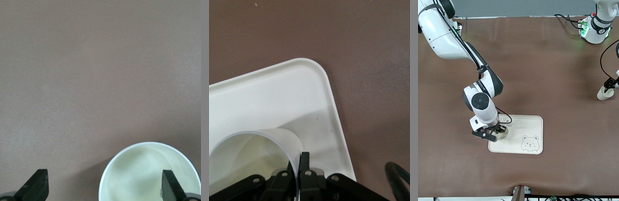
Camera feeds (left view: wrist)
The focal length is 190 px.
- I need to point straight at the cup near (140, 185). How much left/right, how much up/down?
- 0.036 metres to the right, 0.030 metres down.
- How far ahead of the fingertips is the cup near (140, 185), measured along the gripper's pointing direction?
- 0.051 metres.
